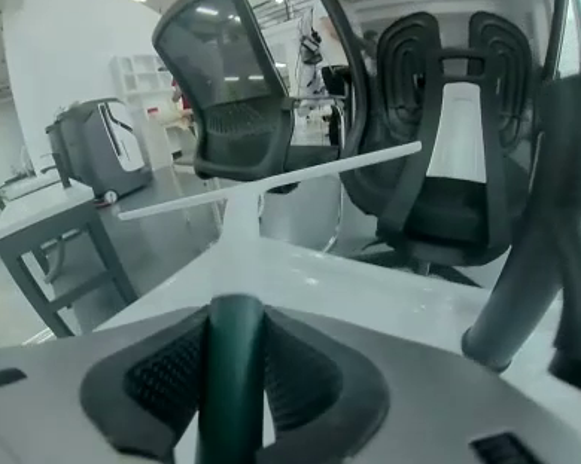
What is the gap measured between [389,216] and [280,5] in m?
6.304

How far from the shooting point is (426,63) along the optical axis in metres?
0.347

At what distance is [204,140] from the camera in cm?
82.6

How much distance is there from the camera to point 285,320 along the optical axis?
0.094 metres

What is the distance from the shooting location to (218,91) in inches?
24.76

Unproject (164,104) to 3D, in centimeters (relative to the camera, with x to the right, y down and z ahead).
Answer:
(-204.1, -211.2, 296.3)

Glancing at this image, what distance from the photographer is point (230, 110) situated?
67.1cm

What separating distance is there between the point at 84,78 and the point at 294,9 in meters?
4.846

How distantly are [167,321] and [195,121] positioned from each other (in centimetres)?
93.2

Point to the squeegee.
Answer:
(233, 408)

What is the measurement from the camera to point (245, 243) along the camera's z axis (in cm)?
11.1

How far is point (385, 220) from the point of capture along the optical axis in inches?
17.43

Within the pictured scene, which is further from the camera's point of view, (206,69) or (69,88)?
(69,88)

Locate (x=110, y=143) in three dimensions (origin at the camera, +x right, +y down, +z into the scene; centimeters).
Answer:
(-176.4, -85.2, 166.3)

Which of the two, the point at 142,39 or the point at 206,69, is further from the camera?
the point at 142,39

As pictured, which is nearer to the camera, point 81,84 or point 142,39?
point 81,84

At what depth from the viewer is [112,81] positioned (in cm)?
215.9

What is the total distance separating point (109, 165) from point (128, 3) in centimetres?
322.2
